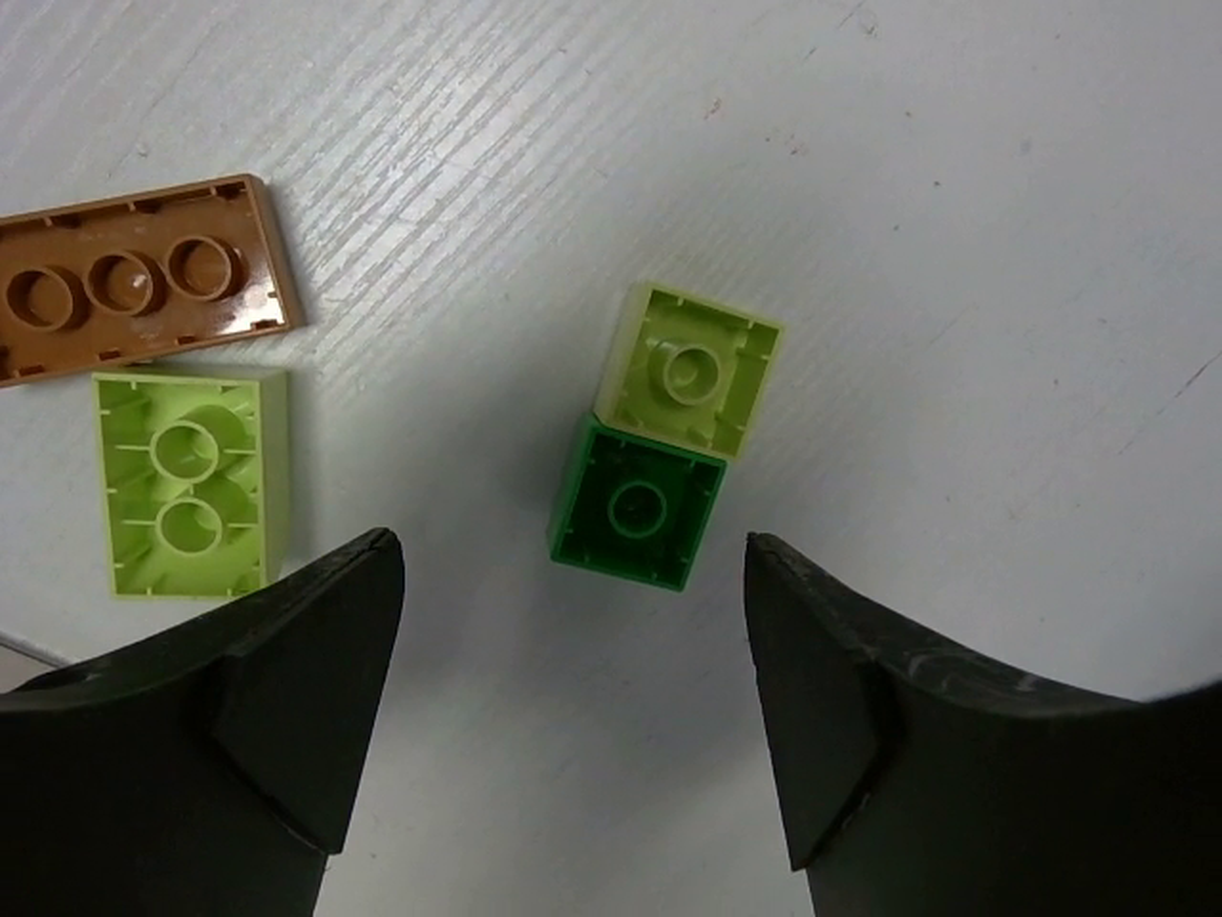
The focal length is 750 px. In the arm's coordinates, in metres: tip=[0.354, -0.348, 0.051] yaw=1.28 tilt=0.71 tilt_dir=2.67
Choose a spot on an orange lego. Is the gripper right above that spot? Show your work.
Orange lego: pixel (117, 281)
Where the gripper would land: (560, 523)
Offset right in the image ≈ -0.091 m
Offset up in the image ≈ 0.053 m
Image right, in the arm's axes = (cos(yaw), sin(yaw)) = (cos(1.28), sin(1.28)) = (0.287, 0.958)
Image up, in the arm's axes = (-sin(yaw), cos(yaw)) = (-0.958, 0.287)
Move = offset right * image right + offset up * image up = -0.091 * (0.287, 0.958) + 0.053 * (-0.958, 0.287) = (-0.077, -0.072) m
Target = tip + move = (0.354, -0.348) + (-0.077, -0.072) = (0.277, -0.420) m
Distance to move = sqrt((-0.077)^2 + (-0.072)^2) = 0.105 m
Lined up (within 0.02 m)? 0.105 >= 0.02, so no
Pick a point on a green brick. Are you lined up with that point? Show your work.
Green brick: pixel (193, 440)
Where the gripper would land: (560, 523)
Offset right in the image ≈ -0.076 m
Offset up in the image ≈ 0.021 m
Image right, in the arm's axes = (cos(yaw), sin(yaw)) = (cos(1.28), sin(1.28)) = (0.287, 0.958)
Image up, in the arm's axes = (-sin(yaw), cos(yaw)) = (-0.958, 0.287)
Move = offset right * image right + offset up * image up = -0.076 * (0.287, 0.958) + 0.021 * (-0.958, 0.287) = (-0.042, -0.067) m
Target = tip + move = (0.354, -0.348) + (-0.042, -0.067) = (0.312, -0.415) m
Distance to move = sqrt((-0.042)^2 + (-0.067)^2) = 0.079 m
Lined up (within 0.02 m)? 0.079 >= 0.02, so no
